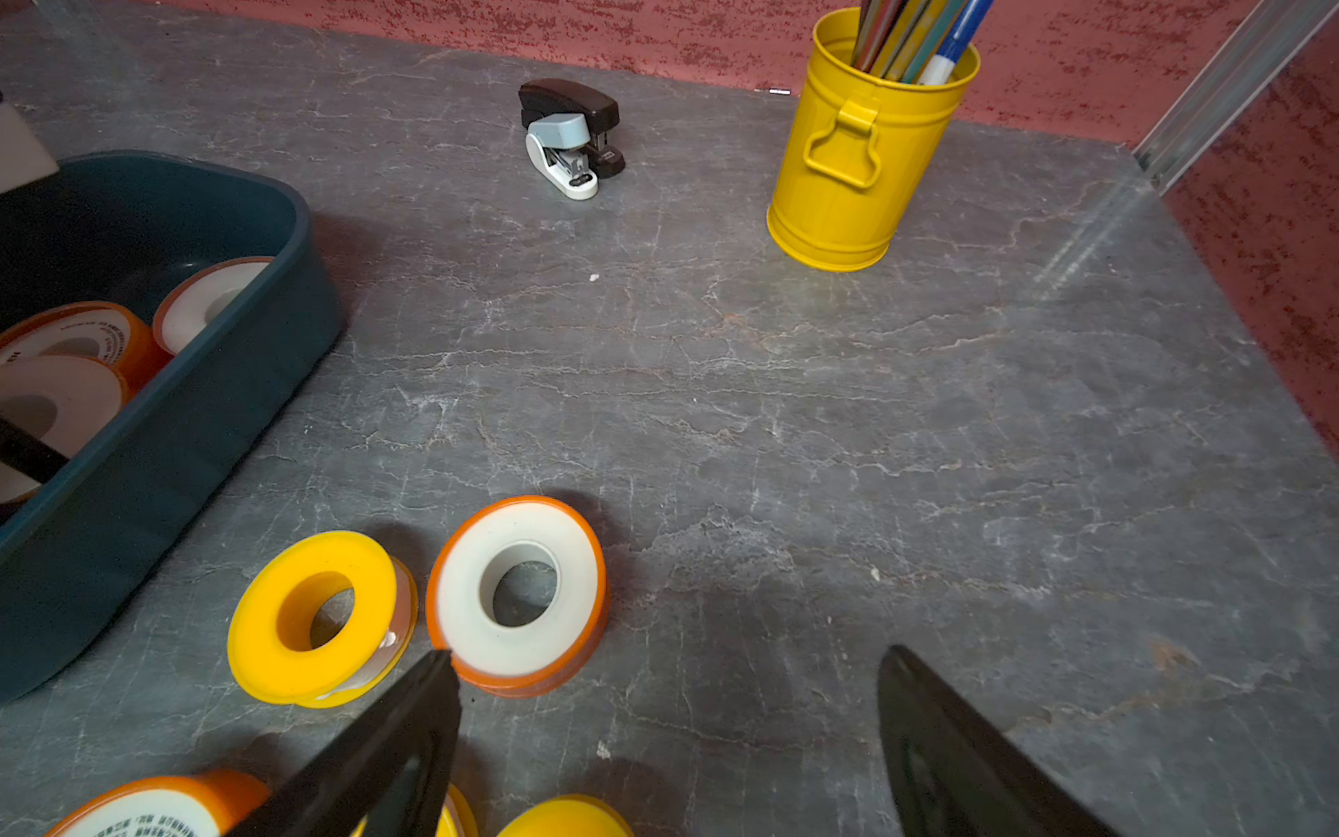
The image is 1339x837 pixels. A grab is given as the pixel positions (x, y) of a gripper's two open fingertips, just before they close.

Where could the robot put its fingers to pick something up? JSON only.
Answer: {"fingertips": [[432, 680], [607, 522]]}

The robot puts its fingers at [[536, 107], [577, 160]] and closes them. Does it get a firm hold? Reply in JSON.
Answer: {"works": false, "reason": "too_narrow"}

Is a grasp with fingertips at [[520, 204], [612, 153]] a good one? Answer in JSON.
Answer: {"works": false, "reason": "finger_hits_object"}

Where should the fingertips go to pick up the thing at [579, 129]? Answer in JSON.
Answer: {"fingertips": [[515, 152], [621, 130]]}

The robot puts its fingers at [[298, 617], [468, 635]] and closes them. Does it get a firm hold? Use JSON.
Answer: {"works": false, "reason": "finger_hits_object"}

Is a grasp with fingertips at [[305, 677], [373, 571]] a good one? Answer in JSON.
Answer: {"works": false, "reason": "too_narrow"}

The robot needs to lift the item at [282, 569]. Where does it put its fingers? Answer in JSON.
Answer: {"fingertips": [[268, 738], [399, 527]]}

